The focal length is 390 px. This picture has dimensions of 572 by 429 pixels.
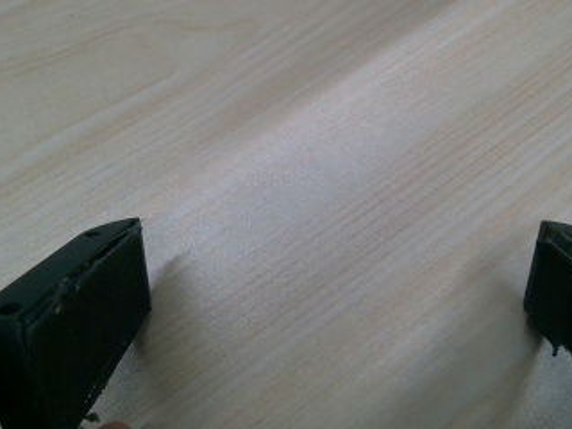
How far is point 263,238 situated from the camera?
0.107 metres

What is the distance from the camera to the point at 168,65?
0.431 feet

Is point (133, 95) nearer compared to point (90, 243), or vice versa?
point (90, 243)

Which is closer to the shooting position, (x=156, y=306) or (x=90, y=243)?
(x=90, y=243)

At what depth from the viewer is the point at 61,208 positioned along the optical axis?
4.45 inches

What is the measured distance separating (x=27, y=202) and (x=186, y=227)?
47mm

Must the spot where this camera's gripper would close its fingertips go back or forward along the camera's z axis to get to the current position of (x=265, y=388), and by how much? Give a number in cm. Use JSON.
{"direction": "back", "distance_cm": 2.0}

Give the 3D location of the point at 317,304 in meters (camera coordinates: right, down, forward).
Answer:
(0.008, 0.023, 0.100)

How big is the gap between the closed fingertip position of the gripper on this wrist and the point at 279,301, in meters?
0.025

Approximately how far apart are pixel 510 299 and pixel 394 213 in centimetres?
3.7

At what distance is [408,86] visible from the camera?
0.125 metres

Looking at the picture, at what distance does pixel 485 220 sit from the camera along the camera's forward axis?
0.107 m

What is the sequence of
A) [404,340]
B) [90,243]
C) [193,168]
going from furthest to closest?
1. [193,168]
2. [404,340]
3. [90,243]

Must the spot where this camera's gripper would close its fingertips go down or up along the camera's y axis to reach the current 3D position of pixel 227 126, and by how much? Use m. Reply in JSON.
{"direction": "up", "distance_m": 0.035}

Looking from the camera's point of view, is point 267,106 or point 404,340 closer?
point 404,340

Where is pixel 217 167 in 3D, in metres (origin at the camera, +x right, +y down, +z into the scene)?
(-0.020, -0.014, 0.116)

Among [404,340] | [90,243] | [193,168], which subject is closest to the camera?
[90,243]

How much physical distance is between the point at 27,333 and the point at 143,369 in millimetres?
45

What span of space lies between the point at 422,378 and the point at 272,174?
6.7 centimetres

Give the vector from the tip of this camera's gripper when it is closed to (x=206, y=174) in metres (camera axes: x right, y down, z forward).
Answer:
(-0.038, -0.019, 0.002)

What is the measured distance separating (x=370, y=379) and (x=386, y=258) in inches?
1.22

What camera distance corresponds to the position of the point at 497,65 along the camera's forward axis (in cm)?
12.6

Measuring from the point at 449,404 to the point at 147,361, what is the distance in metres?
0.074

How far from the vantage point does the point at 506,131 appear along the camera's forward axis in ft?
0.384

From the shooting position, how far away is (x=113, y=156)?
11.9cm

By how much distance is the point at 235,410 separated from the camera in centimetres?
9.2

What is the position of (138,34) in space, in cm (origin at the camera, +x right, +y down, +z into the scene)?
(-5.1, -6.3, 13.7)
